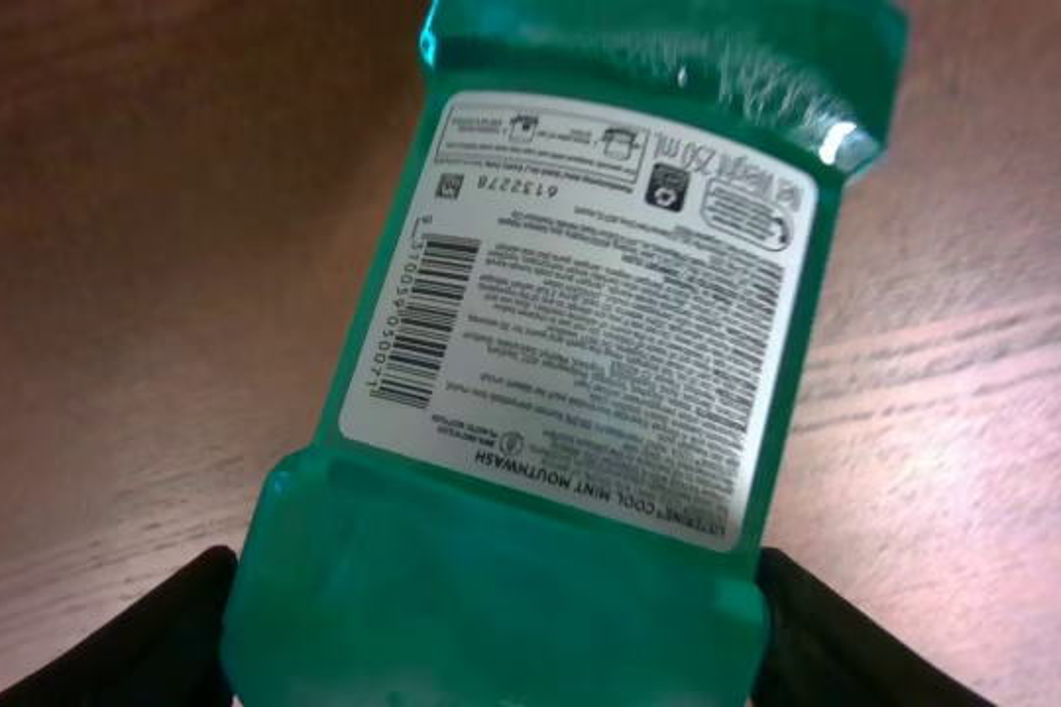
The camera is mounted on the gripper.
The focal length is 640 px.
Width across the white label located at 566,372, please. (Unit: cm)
Maybe 5.3 centimeters.
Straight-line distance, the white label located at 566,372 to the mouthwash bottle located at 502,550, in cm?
2.3 centimeters
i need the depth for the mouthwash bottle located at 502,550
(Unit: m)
About 0.072 meters.
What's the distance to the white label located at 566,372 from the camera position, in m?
About 0.079 meters.
